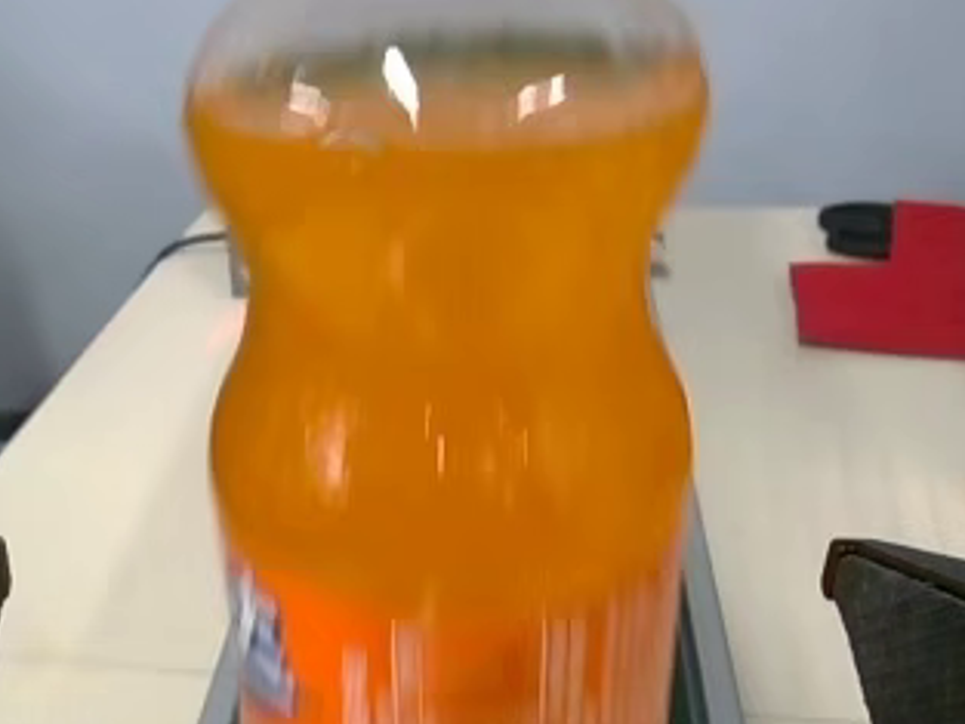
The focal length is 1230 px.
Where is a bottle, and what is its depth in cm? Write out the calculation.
Position in the image: (513, 549)
Edges: (238, 352), (664, 352)
Span in the image = 664 - 238 = 426 px
Real span ≈ 5.5 cm
Depth = focal length * real span / span in the image = 1230 * 5.5 / 426 = 15.9 cm
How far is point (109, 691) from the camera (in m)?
0.356
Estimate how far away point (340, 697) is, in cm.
16.3
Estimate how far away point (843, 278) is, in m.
0.522
